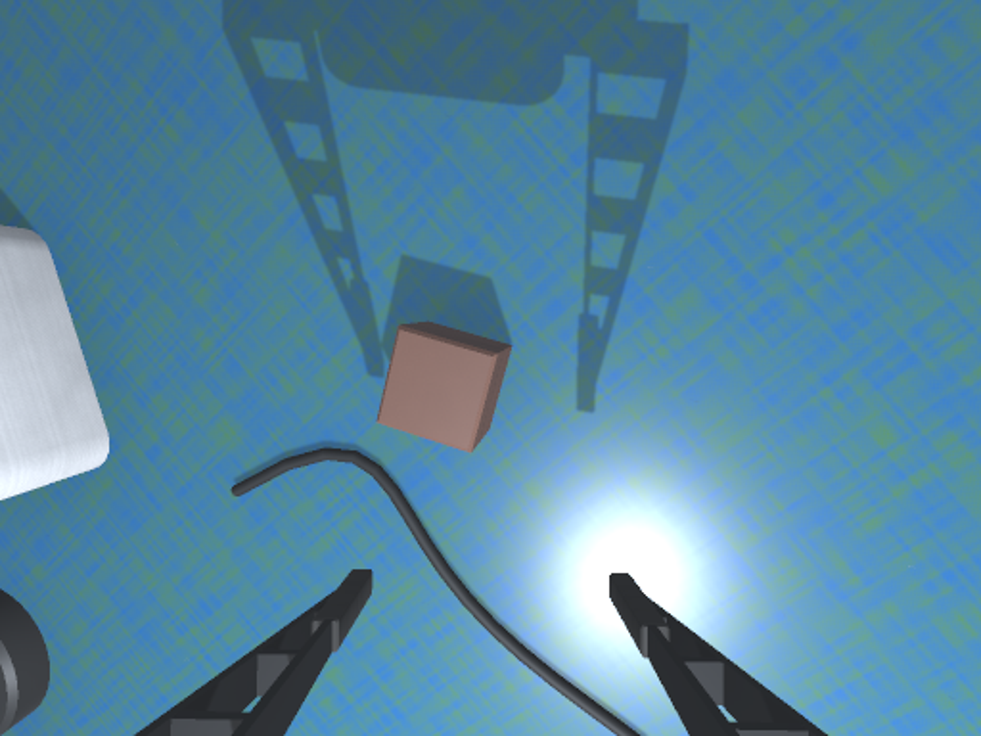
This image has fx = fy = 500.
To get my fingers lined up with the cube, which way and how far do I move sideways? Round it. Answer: Left by 2cm.
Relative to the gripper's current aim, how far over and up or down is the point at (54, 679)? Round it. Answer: Left by 26cm, then down by 11cm.
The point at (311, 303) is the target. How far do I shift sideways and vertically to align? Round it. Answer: Left by 8cm, then up by 10cm.
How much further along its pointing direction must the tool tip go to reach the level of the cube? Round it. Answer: 3cm.
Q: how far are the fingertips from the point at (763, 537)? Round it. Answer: 12cm.
